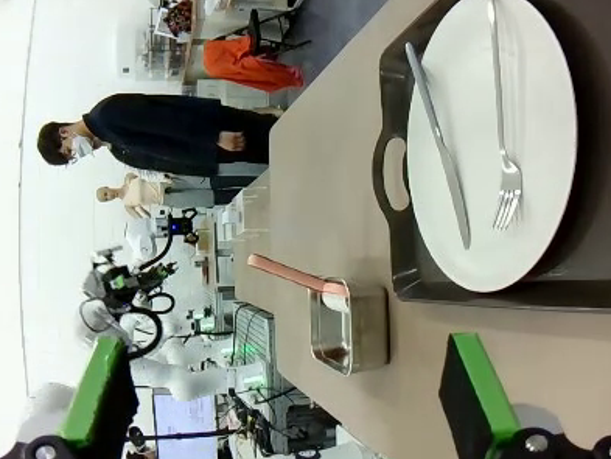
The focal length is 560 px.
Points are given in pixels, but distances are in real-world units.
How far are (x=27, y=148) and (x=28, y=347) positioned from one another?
5.208ft

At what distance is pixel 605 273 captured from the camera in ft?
1.157

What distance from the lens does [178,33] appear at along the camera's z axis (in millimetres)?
4052

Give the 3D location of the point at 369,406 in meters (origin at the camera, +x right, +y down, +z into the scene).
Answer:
(0.091, 0.254, 0.778)

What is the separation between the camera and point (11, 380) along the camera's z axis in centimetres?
406.7

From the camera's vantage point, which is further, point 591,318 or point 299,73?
point 299,73

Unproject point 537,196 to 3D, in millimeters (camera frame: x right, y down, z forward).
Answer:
(175, -23, 403)

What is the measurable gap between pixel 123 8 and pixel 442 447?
14.472 ft

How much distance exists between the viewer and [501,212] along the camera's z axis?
44.5cm

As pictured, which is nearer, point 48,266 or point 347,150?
point 347,150

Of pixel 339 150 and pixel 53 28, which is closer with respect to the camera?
pixel 339 150

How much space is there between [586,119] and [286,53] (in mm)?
4002

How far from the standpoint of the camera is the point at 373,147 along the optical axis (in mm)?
753

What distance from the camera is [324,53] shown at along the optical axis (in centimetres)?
345.9

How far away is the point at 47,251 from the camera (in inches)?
162.00

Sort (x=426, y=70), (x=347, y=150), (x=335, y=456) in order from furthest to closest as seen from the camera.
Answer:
(x=335, y=456)
(x=347, y=150)
(x=426, y=70)

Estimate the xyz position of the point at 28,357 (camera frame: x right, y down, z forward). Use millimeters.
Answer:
(-2229, 1055, 4113)

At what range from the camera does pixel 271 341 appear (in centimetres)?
220.8

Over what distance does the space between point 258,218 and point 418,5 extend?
1673 millimetres

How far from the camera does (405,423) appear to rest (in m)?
0.663

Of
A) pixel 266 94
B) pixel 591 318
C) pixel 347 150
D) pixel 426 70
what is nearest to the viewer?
pixel 591 318

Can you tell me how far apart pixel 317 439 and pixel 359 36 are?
1.890m

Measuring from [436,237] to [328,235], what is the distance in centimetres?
40.4
